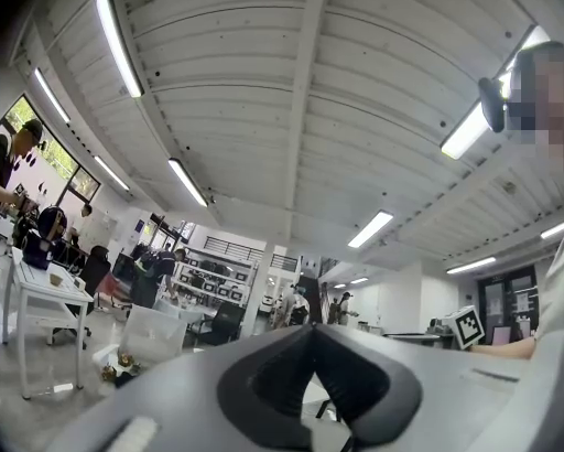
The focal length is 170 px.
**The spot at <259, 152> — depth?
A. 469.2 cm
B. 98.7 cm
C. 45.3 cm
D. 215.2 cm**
D

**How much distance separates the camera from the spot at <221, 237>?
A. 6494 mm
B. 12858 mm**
A

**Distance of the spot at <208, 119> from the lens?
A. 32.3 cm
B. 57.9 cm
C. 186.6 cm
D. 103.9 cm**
C

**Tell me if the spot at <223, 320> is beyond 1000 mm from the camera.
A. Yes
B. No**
A

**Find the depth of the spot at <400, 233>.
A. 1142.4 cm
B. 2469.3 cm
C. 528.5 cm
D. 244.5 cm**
D

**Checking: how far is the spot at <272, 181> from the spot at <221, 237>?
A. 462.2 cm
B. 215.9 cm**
A

